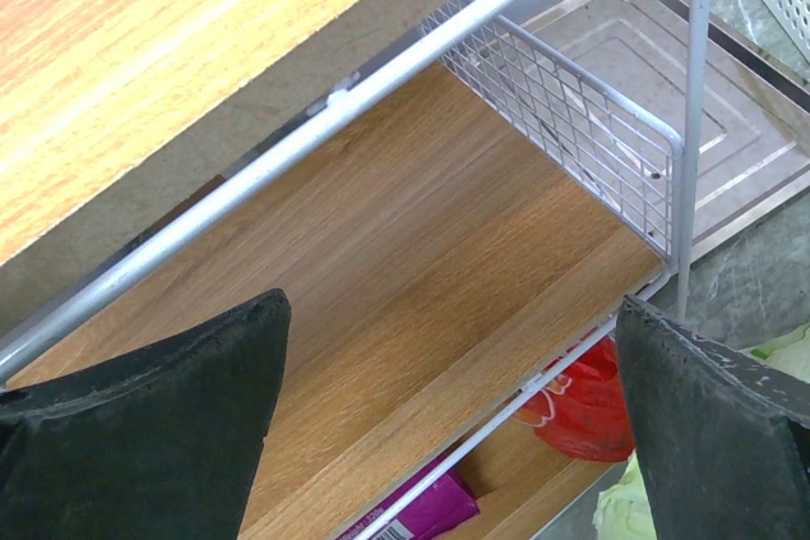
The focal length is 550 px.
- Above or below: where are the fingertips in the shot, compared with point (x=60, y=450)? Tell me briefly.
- In the shot, the fingertips are above point (x=60, y=450).
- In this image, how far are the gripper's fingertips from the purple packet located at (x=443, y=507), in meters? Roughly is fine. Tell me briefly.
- I estimate 0.28 m.
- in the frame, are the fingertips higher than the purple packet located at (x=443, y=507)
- Yes.
